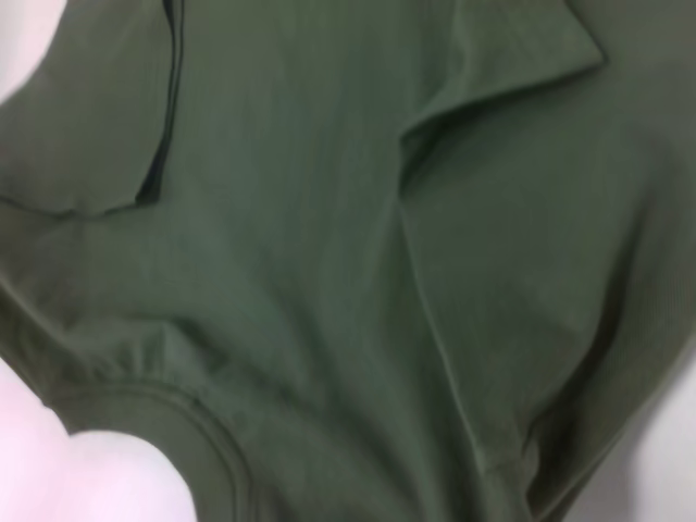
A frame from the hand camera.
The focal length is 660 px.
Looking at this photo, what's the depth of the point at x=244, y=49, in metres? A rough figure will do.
0.35 m
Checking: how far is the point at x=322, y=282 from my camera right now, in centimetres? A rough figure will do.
29 cm
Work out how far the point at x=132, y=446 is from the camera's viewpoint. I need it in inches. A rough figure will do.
14 in
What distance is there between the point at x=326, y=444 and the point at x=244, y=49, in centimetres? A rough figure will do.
21 cm
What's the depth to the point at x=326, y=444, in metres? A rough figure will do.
0.27 m
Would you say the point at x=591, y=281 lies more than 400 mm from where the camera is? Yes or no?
no
